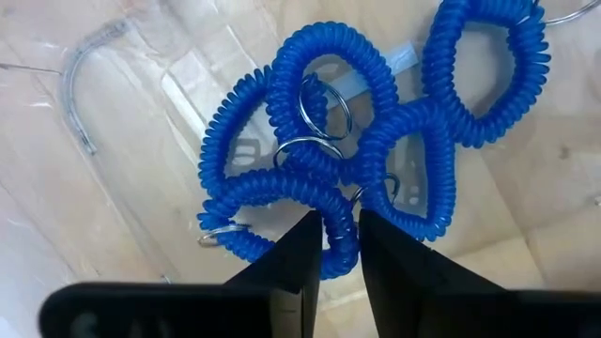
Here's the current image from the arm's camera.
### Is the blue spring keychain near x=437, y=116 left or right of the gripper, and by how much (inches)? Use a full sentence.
Compared with the fingertips, the blue spring keychain near x=437, y=116 sits off to the side by 1.4 in right.

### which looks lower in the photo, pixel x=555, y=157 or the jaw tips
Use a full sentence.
In the photo, the jaw tips appear lower than pixel x=555, y=157.

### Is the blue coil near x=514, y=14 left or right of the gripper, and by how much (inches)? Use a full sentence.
Compared with the fingertips, the blue coil near x=514, y=14 sits off to the side by 2.4 in right.

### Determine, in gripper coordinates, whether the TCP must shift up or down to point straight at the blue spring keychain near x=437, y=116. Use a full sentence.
For pointing at the blue spring keychain near x=437, y=116, the required vertical shift in gripper coordinates is up.

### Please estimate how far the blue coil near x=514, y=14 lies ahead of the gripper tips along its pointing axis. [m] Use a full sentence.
The along-axis distance from the fingertips to the blue coil near x=514, y=14 works out to 0.017 m.

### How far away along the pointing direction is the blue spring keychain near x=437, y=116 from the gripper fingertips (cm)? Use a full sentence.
For the fingertips to be even with the blue spring keychain near x=437, y=116, the arm must advance 0.9 cm.

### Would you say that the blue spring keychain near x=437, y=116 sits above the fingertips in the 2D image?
Yes.

